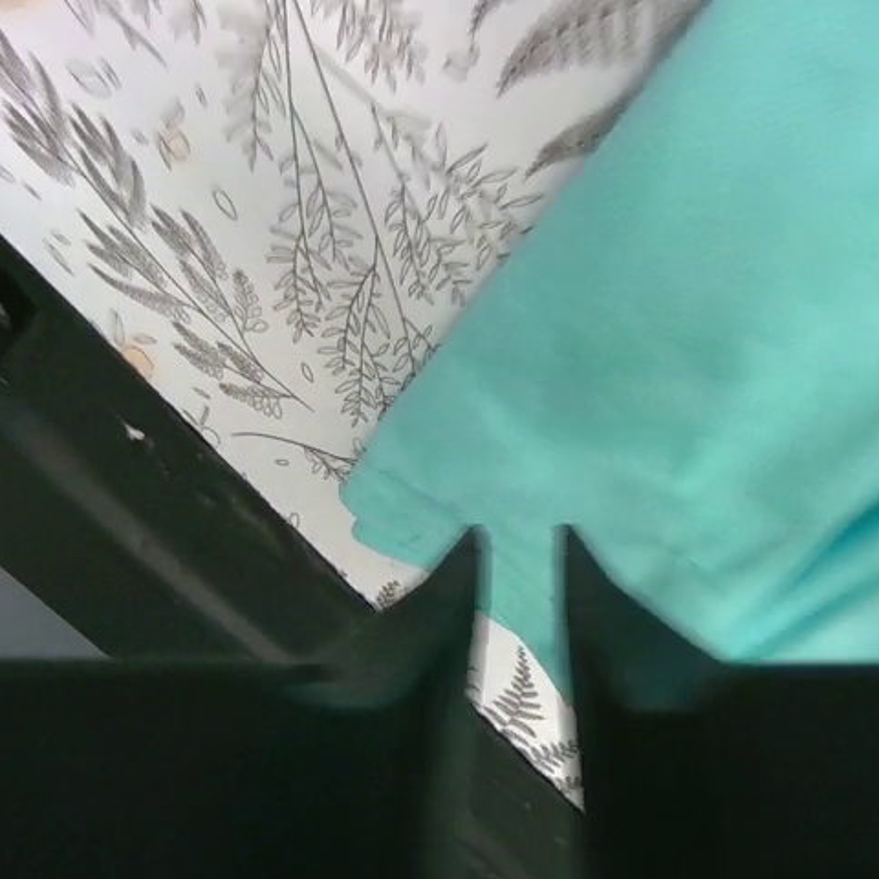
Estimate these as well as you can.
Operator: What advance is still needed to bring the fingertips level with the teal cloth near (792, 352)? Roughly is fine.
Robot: 0.04 metres
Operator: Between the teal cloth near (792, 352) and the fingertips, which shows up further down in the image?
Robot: the fingertips
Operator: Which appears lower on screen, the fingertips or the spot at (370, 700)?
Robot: the spot at (370, 700)
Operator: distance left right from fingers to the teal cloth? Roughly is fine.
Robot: right 0.06 metres
